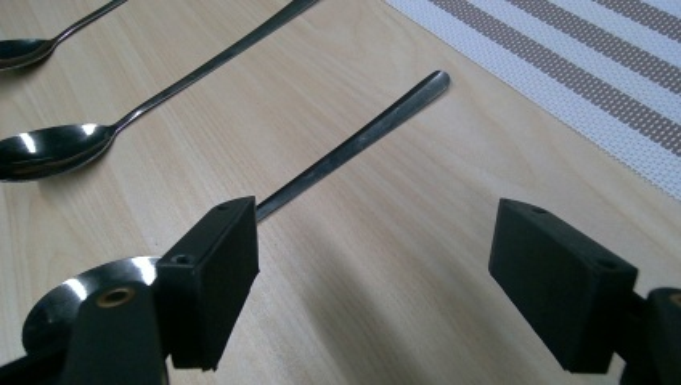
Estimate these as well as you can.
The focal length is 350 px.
(1) Pixel 180,129 is further than pixel 611,294 by how much? No need to be exact.
Solution: That's about 0.11 meters.
(2) Depth comparison between pixel 664,251 and pixel 122,111: which is farther?
Solution: That would be pixel 122,111.
(3) For this image, is pixel 447,223 less than 0.3 meters away from the camera?
Solution: Yes.
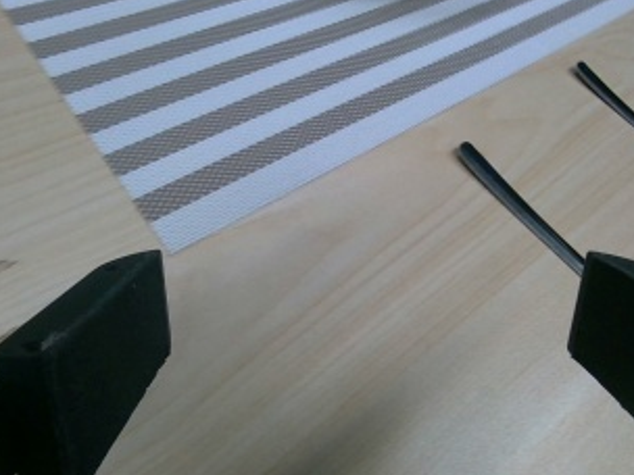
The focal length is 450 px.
(4) Pixel 566,19 is further than pixel 140,461 by how much? No need to be exact.
Solution: That's about 0.14 meters.
(5) Depth comparison between pixel 34,236 and pixel 516,146: which is farther?
Solution: That would be pixel 516,146.
(6) For this image, is pixel 457,284 less than 0.1 meters away from the camera?
Solution: No.
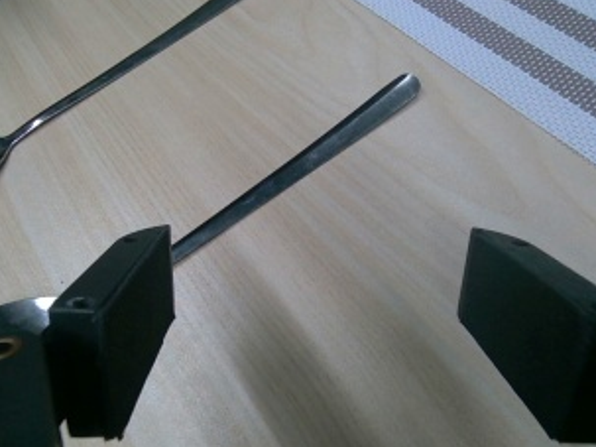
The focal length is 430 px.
(7) Pixel 77,274 is further than pixel 221,394 by how much? No need to be exact.
Solution: That's about 0.02 meters.
(8) Depth comparison between pixel 24,6 and pixel 117,123: which is farther?
Solution: That would be pixel 24,6.
(9) For this image, is pixel 329,83 less than 0.07 meters away from the camera?
Solution: No.
